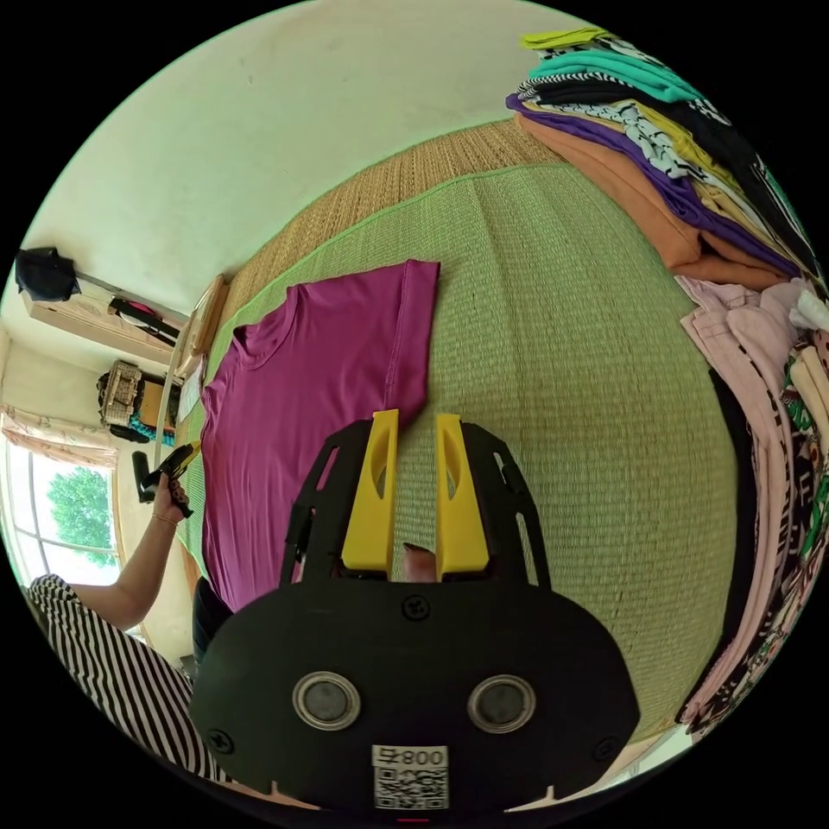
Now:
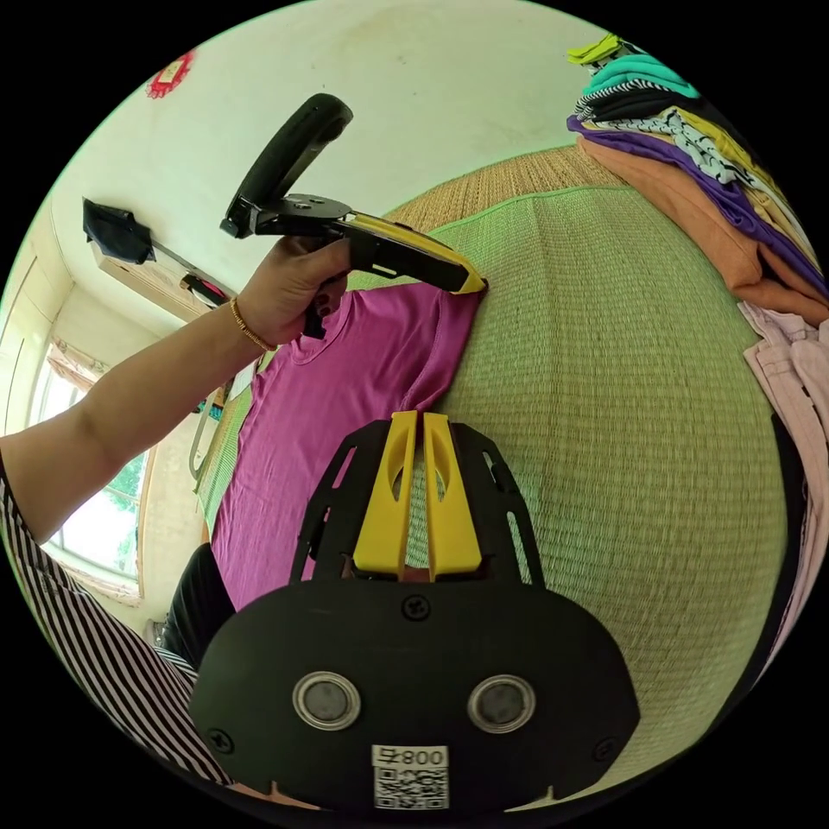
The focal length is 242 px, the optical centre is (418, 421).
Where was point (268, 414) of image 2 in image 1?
[230, 425]
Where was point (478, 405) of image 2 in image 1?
[452, 389]
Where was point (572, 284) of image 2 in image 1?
[522, 268]
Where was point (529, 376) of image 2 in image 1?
[494, 357]
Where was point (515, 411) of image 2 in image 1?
[486, 390]
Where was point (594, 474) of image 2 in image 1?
[561, 434]
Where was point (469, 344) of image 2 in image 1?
[432, 333]
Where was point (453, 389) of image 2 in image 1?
[427, 377]
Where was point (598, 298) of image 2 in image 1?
[546, 280]
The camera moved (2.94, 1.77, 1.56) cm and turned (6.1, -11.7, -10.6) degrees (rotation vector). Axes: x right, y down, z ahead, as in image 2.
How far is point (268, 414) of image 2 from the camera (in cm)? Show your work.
In image 1: (230, 425)
Lens distortion: too large to triangulate
Estimated depth ~ 50.9 cm
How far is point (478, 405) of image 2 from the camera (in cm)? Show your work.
In image 1: (452, 389)
Lens distortion: small
With the camera's turn undone = (452, 389) rotated by (-6.1, 11.7, 10.6) degrees = (507, 426)
Shift in x = 507 - 478 = 29 px
Pixels from centre = 507 - 418 = 89 px
Depth = (focal length * move right - pixels from centre * move ahead) / shift = (242 * 2.94 - 89 * 1.56) / 29 = (711.48 - 138.84) / 29 = 572.64 / 29 = 19.7 cm
